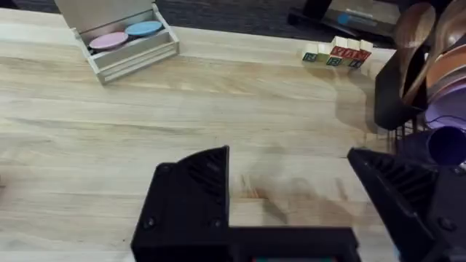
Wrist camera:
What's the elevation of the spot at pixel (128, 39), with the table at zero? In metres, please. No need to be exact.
It's 0.04 m up.

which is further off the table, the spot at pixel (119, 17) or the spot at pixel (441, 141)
The spot at pixel (441, 141) is higher.

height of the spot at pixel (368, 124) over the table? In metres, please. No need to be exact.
Its height is 0.00 m.

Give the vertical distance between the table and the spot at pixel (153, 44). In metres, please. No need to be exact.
It's 0.03 m up.

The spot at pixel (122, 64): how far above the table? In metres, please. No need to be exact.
It's 0.02 m up.

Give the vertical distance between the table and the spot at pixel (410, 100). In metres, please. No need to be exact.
It's 0.10 m up.

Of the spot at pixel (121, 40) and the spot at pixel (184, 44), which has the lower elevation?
It's the spot at pixel (184, 44).

